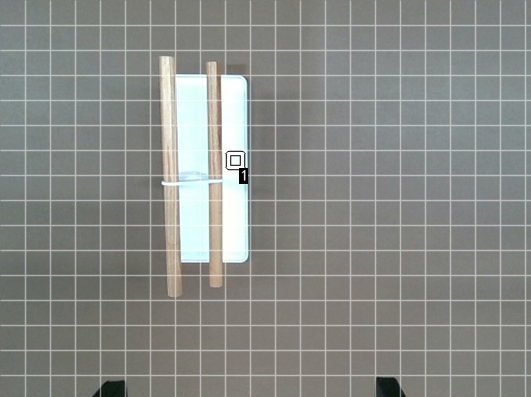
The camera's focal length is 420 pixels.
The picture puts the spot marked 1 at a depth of 20.8 in.
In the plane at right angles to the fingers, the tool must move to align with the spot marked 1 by 1.9 in to the left and 4.6 in up.
